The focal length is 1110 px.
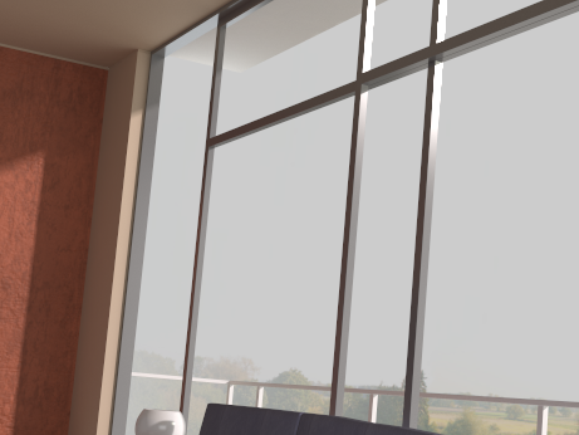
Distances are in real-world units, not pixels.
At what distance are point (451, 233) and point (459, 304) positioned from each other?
5.06 ft

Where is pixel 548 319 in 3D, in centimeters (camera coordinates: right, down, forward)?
(539, 213, 2297)

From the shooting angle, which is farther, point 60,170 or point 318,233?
point 318,233

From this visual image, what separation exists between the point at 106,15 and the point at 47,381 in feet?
7.97

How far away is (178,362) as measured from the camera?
2438 centimetres

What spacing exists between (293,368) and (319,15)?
710 inches

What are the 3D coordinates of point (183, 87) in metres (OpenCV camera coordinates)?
(-2.38, -2.94, 25.47)

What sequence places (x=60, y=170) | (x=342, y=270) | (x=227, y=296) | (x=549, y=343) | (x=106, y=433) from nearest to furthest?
1. (x=342, y=270)
2. (x=106, y=433)
3. (x=60, y=170)
4. (x=549, y=343)
5. (x=227, y=296)

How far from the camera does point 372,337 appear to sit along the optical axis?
930 inches

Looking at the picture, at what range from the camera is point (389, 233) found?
2395 cm

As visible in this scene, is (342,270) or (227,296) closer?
(342,270)

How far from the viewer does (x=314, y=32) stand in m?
6.65

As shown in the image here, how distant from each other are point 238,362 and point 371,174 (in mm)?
5012

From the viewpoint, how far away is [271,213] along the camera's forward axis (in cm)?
2454

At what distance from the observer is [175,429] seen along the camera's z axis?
16.0ft

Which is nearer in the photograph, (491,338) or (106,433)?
(106,433)

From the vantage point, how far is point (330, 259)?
24.1 meters

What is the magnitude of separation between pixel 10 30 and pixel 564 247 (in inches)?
699

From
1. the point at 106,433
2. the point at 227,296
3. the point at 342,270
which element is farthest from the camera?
the point at 227,296

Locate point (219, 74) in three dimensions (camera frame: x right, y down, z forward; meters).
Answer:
(-0.40, -0.82, 6.44)

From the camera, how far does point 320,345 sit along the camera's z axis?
2382 cm

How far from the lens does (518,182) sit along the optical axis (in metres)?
23.6

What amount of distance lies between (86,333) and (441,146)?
1746 cm
